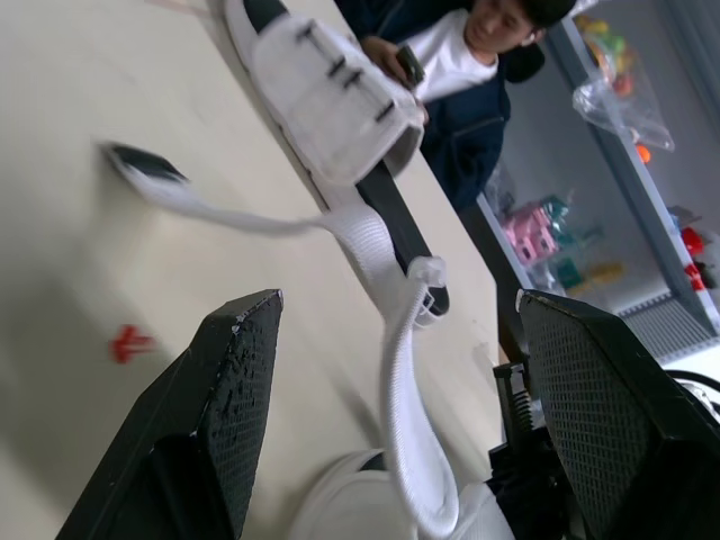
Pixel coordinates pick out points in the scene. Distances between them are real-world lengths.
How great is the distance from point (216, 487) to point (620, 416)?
0.061 metres

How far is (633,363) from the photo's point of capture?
67 mm

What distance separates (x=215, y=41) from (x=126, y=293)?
0.655ft

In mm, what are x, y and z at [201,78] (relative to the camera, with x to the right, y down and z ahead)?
(-89, -107, 243)

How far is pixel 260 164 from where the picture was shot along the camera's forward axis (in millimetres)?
256

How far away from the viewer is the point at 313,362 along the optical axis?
8.38 inches

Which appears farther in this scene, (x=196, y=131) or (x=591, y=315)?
(x=196, y=131)

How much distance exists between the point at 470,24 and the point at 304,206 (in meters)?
0.982

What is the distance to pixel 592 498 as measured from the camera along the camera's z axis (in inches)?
2.88

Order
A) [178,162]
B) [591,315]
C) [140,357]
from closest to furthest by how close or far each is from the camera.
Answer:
[591,315]
[140,357]
[178,162]

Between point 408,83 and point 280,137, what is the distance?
633 millimetres

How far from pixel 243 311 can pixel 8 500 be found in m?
0.073

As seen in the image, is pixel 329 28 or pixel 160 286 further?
pixel 329 28

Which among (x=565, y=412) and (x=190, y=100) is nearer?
(x=565, y=412)

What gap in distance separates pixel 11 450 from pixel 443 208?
1.939 ft

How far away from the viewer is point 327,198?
299 millimetres

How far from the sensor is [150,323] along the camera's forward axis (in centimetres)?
14.7

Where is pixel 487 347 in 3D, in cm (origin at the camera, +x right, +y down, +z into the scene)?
(14.4, 8.8, 49.8)

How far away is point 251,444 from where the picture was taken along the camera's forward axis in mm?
79

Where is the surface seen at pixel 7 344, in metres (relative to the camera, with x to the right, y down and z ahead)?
(-0.090, 0.019, 0.110)

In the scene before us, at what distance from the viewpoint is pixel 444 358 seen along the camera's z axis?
36.7cm

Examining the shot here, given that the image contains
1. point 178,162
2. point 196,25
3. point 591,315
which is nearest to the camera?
point 591,315

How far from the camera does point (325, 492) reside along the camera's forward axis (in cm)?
16.4
